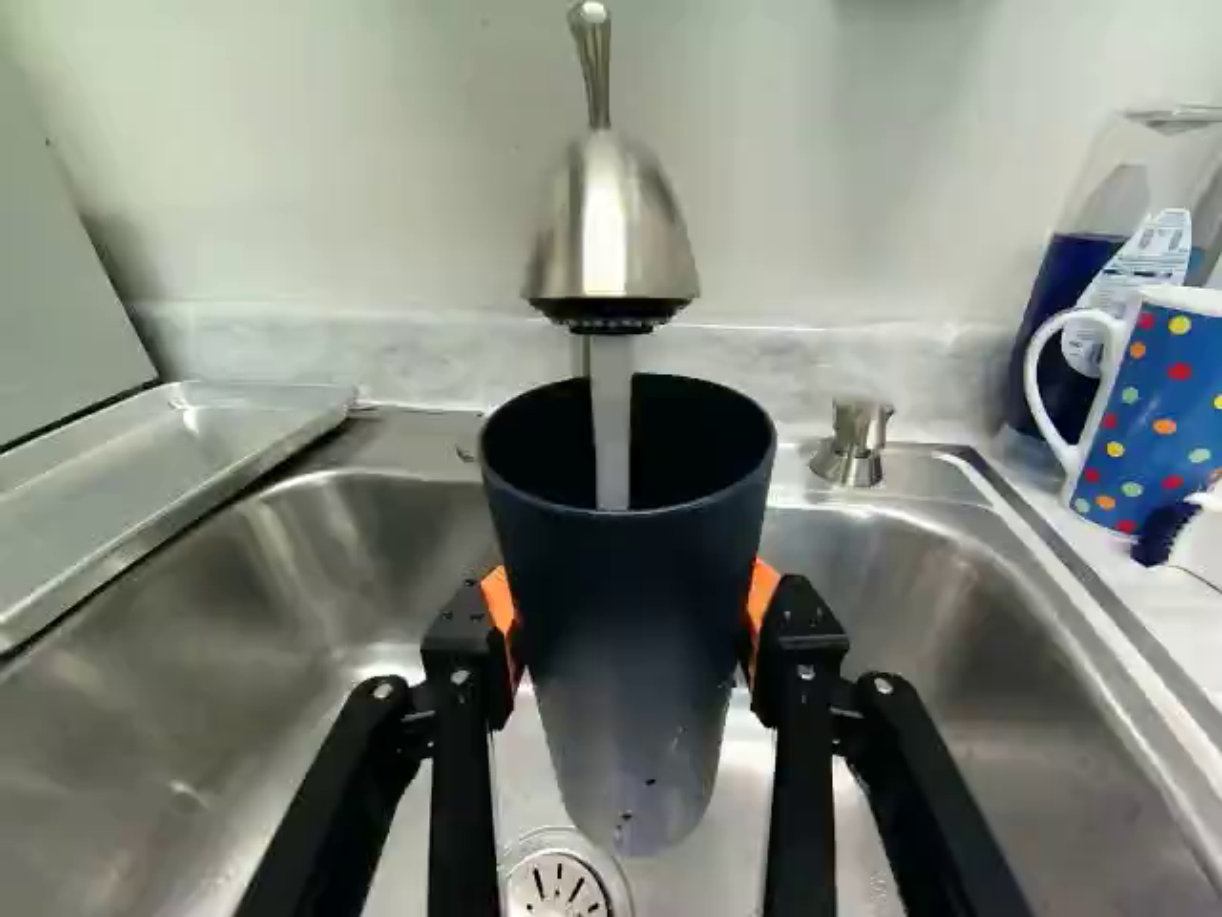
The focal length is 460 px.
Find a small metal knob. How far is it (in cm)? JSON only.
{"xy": [854, 446], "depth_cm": 34.3}
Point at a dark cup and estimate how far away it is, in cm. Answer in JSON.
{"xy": [631, 652], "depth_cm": 10.7}
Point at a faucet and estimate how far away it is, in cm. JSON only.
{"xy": [611, 230], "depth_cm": 11.8}
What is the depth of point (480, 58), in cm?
34.2
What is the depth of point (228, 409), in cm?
47.4
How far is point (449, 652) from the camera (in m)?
0.121
